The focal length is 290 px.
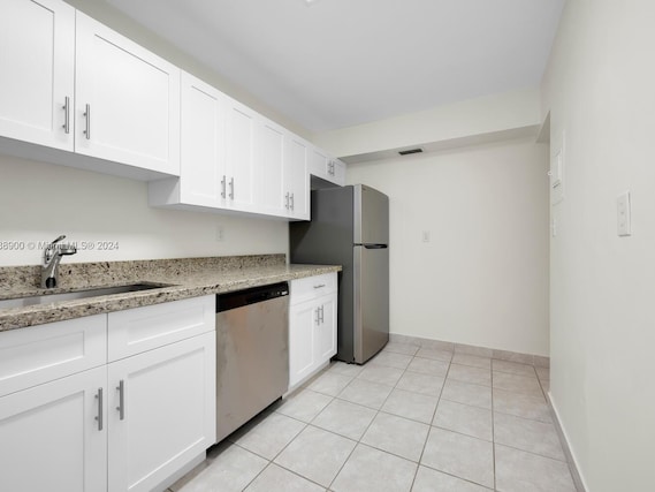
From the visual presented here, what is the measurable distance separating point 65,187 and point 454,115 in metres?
2.95

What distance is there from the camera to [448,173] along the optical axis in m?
2.98

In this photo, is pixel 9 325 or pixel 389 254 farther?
pixel 389 254

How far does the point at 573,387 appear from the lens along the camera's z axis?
1.35 metres

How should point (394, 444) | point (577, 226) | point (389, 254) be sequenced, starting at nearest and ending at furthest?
point (577, 226) < point (394, 444) < point (389, 254)

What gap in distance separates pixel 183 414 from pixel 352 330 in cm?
160

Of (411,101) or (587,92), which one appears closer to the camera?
(587,92)

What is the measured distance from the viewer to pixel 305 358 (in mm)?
2224

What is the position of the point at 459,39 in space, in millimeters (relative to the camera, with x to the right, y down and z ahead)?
(892, -1380, 1867)

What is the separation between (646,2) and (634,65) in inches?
5.7

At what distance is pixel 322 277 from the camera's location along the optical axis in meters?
2.46

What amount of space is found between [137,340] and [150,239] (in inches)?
35.6

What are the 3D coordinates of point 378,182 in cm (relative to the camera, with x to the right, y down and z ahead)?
(61, -75, 337)

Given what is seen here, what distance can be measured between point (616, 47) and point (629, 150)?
37 centimetres

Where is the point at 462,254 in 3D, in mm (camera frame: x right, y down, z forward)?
(1414, 84, 2908)

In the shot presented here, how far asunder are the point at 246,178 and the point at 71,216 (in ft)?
3.28

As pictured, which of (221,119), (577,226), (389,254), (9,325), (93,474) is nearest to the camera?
(9,325)

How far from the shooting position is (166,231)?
6.54 ft

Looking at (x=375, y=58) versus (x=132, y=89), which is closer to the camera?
(x=132, y=89)

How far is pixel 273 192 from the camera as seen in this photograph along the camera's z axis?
7.76ft

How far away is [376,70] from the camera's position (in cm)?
223

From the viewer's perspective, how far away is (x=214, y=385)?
59.0 inches

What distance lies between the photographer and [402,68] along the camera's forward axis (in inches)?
86.5
